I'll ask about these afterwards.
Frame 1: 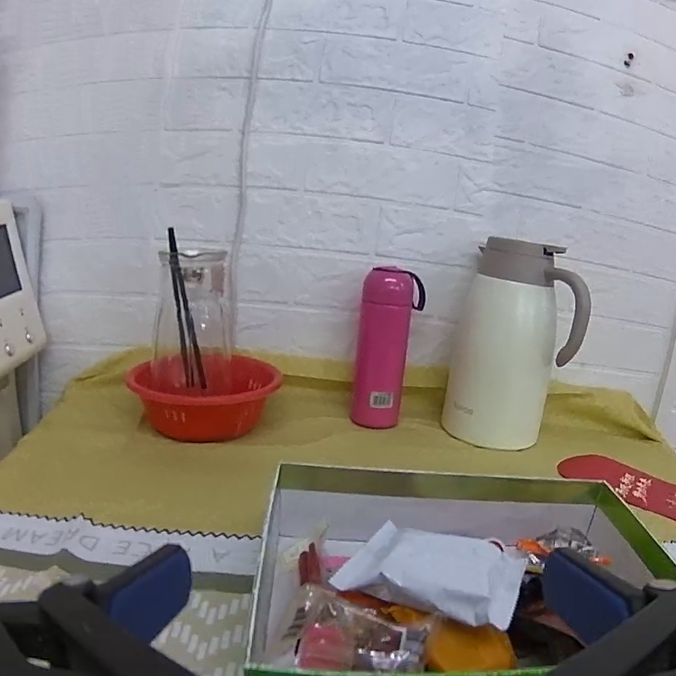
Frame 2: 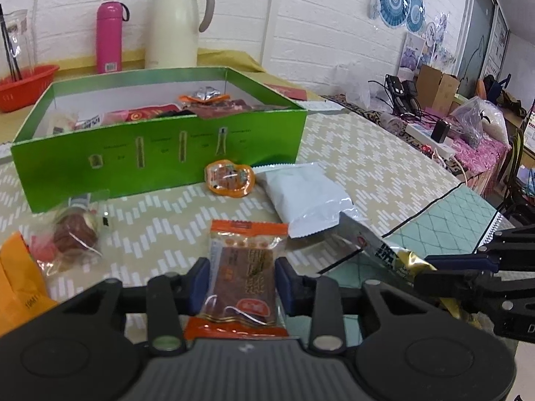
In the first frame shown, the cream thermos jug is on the right.
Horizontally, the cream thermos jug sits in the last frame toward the left.
